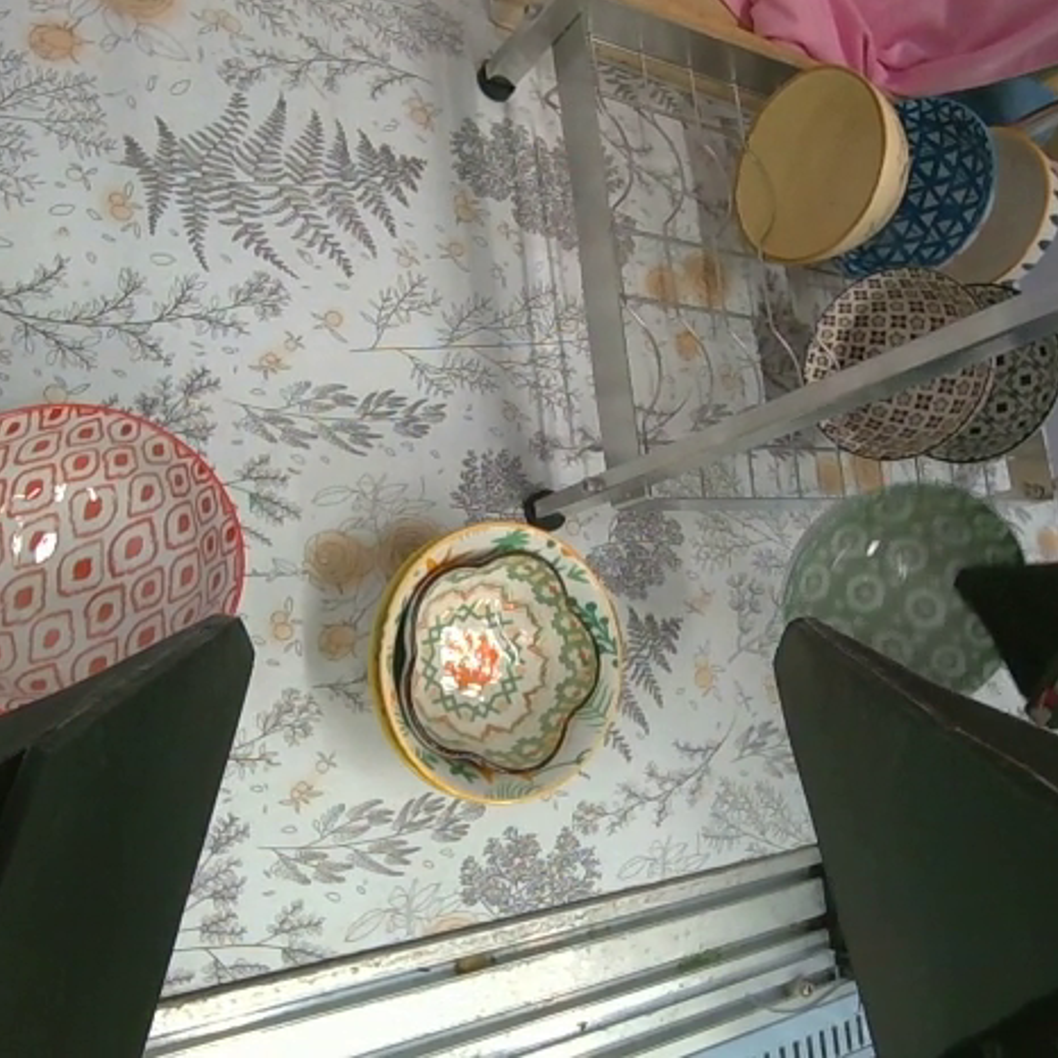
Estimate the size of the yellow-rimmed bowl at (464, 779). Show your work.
Physical size ≈ 12.1 cm
Opposite edges: (497, 523), (497, 802)
Apparent size = 802 − 523 = 279 px
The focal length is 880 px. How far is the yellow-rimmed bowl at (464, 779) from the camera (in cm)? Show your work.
Distance = focal length × physical size ÷ apparent size = 880 × 12.1 ÷ 279 = 38.2 cm
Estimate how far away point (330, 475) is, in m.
0.432
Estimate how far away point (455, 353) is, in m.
0.480
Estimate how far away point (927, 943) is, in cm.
9.7
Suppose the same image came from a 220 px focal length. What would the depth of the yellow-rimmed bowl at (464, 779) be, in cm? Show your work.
Distance = focal length × physical size ÷ apparent size = 220 × 12.1 ÷ 279 = 9.5 cm
